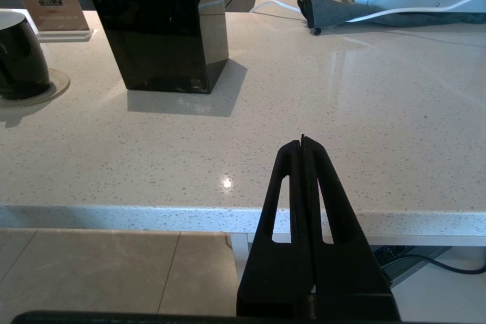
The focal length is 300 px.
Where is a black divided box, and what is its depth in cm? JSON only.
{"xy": [163, 27], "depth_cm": 35.8}
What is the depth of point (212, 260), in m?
1.195
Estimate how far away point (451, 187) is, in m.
0.290
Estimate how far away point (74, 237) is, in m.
1.274
